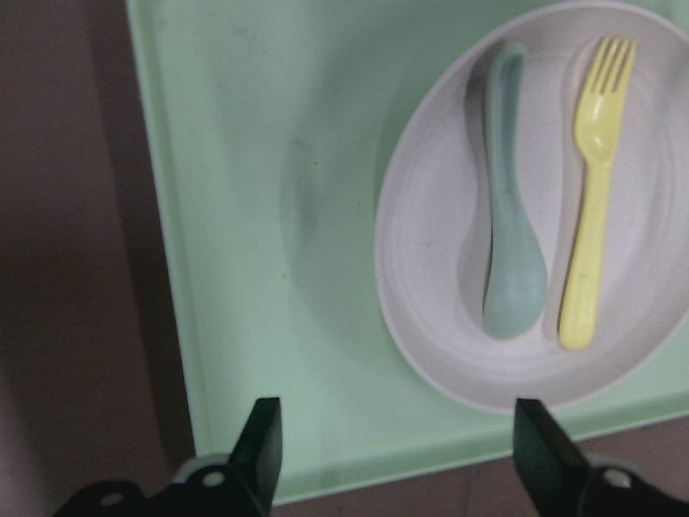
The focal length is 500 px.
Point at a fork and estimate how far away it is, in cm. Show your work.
Location: (593, 193)
Opposite edges: (567, 348), (612, 36)
Size in pixels = √((612 - 567)² + (348 - 36)²) = 315 px
Actual size ≈ 17.5 cm
Distance from the camera = focal length · actual size / size in pixels = 500 · 17.5 / 315 = 27.8 cm
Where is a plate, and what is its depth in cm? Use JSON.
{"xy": [431, 248], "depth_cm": 27.4}
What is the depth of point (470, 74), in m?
0.251
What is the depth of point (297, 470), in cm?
28.6
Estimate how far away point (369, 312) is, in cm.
27.7
